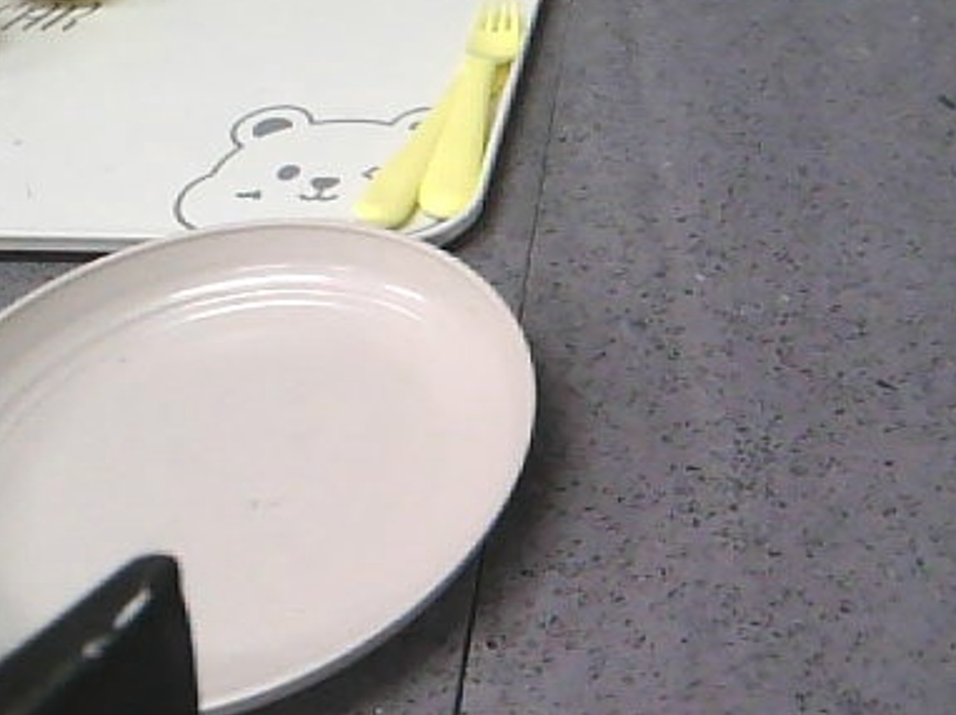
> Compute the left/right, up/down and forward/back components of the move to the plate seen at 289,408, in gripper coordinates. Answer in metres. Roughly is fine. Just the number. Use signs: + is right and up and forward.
(-0.10, -0.11, 0.27)
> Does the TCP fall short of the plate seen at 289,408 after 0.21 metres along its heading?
Yes
